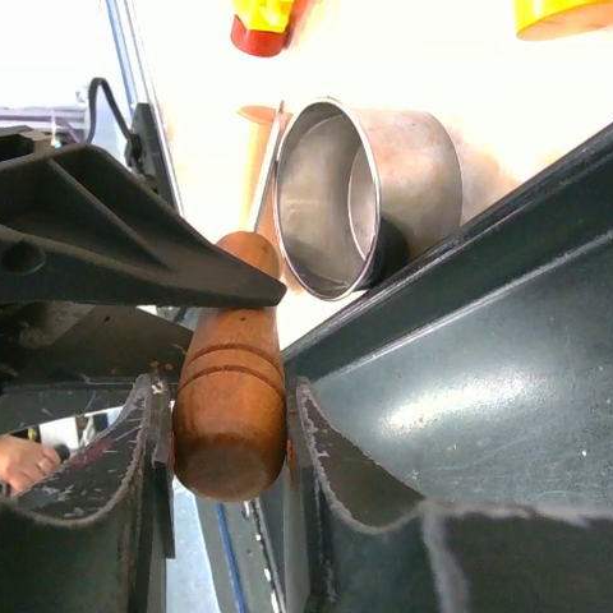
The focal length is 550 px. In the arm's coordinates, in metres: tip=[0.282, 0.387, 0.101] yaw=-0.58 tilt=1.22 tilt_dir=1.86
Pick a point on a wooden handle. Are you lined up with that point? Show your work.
Wooden handle: pixel (227, 405)
Where the gripper would land if it went straight down: (467, 349)
Offset right in the image ≈ 0.023 m (measured parallel to the ground, though from here the point appears left of the landing spot)
Offset up in the image ≈ 0.005 m (measured parallel to the ground, though from here the point appears below the landing spot)
Image right, in the arm's axes = (cos(yaw), sin(yaw)) = (cos(-0.58), sin(-0.58)) = (0.836, -0.548)
Image up, in the arm's axes = (-sin(yaw), cos(yaw)) = (0.548, 0.836)
Move = offset right × image right + offset up × image up = 0.023 × (0.836, -0.548) + 0.005 × (0.548, 0.836) = (0.022, -0.008) m
Target = tip + move = (0.282, 0.387) + (0.022, -0.008) = (0.304, 0.379) m
Length of the move = √(0.022² + (-0.008)²) = 0.023 m
Lined up (within 0.02 m)? 0.023 ≥ 0.02, so no
